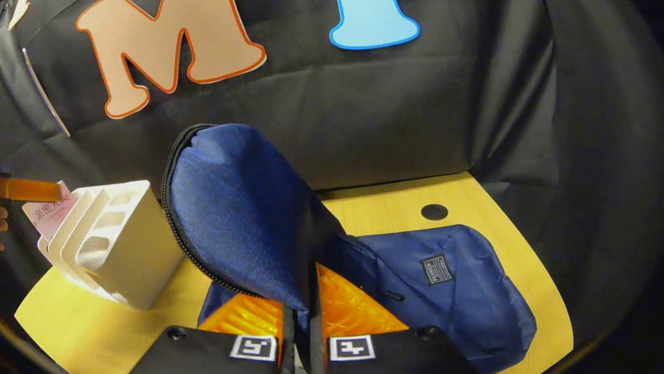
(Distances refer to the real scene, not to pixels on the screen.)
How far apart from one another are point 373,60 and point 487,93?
263mm

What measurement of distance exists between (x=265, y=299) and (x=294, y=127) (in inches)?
16.01

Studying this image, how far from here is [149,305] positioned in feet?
1.046

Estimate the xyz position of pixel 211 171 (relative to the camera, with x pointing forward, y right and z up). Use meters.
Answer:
(0.105, -0.054, 0.007)

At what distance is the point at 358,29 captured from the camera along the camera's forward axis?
344 mm

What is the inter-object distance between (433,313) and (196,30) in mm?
596

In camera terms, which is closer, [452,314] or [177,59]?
[452,314]

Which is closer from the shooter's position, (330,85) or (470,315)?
(470,315)

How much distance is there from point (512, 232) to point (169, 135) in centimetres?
71.4

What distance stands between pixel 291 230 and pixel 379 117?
1.263 feet

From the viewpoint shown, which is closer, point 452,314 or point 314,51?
point 452,314

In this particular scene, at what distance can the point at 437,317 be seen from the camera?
251 mm

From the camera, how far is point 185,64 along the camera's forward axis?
34.6 centimetres

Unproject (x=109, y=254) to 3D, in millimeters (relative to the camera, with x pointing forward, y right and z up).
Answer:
(260, -327, -132)

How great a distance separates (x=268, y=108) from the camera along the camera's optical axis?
431mm

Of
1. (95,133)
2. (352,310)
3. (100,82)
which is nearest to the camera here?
(352,310)

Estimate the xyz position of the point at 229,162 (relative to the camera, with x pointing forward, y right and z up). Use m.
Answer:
(0.112, -0.048, 0.012)

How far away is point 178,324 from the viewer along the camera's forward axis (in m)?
0.293

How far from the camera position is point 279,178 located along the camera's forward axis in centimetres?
14.9

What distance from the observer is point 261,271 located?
0.097 meters

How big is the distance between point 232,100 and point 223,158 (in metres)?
0.367

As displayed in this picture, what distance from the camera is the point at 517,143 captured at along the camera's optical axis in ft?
1.569

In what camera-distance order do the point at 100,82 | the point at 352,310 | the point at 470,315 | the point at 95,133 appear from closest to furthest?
the point at 352,310
the point at 470,315
the point at 100,82
the point at 95,133
